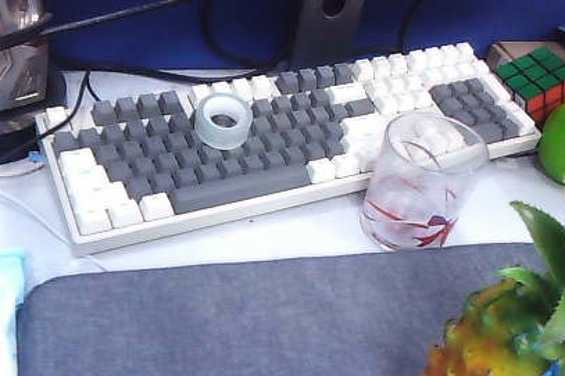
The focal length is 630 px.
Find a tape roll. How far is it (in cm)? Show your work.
Position in the image: (224, 117)
Opposite edges: (195, 121), (251, 121)
Apparent size = 251 − 195 = 56 px
Actual size ≈ 4.6 cm
Depth = focal length × actual size ÷ apparent size = 630 × 4.6 ÷ 56 = 51.8 cm
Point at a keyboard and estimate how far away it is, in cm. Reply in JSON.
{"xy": [133, 174], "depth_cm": 49.0}
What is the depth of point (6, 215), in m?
0.489
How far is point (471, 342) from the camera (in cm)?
31.0
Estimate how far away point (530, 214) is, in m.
0.278
